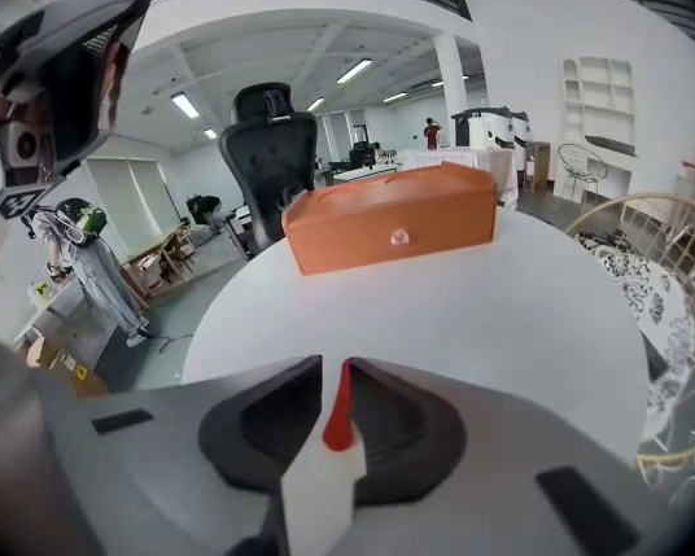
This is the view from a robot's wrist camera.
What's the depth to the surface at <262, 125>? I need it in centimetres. 61.6 cm.
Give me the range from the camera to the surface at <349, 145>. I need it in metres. Somewhere near 5.022 m.
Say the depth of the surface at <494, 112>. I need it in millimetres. 1494 mm from the camera.
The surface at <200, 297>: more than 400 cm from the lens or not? No
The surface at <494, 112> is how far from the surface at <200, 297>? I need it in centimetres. Somewhere around 407.3 cm.
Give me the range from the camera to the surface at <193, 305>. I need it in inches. Roughly 74.1 in.
